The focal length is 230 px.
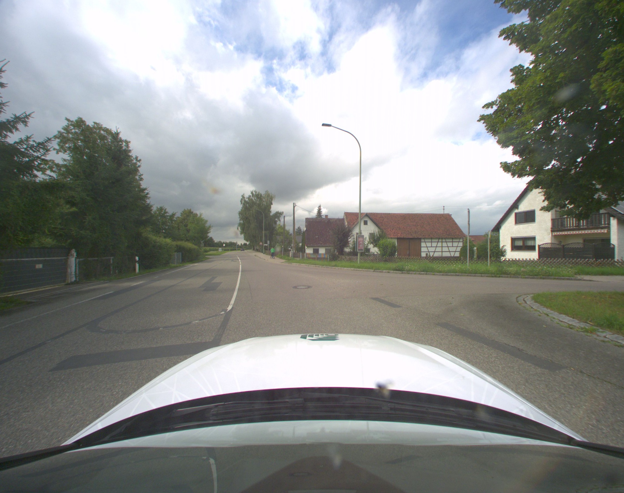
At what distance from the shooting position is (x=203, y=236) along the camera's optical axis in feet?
110

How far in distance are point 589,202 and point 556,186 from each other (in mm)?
2449

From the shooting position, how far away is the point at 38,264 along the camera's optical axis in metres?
10.1

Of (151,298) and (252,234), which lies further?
(252,234)

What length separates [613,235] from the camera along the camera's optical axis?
1772cm

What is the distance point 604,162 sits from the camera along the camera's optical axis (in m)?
4.99

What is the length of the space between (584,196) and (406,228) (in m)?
36.6

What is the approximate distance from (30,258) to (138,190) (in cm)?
795

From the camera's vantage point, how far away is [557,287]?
846 cm

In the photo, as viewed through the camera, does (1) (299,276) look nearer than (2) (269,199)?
Yes

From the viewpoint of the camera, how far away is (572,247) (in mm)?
21456

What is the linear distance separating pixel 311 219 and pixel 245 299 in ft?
121

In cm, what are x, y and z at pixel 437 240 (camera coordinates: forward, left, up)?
(4087, -2123, 82)

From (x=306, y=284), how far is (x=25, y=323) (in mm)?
7552

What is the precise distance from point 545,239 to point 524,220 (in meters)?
5.17

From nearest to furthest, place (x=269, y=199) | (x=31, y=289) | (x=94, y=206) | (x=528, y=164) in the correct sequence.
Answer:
(x=528, y=164), (x=31, y=289), (x=94, y=206), (x=269, y=199)

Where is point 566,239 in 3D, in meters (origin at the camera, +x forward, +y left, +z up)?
(21.92, -23.47, 0.53)

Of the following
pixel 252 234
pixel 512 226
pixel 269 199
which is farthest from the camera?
pixel 269 199

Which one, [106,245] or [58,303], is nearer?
[58,303]

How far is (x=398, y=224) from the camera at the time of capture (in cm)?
4211

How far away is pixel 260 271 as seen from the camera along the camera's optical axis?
1512 cm

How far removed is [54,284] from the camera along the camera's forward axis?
11.0 m

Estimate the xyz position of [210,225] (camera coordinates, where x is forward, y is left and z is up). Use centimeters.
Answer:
(3415, 1551, 289)
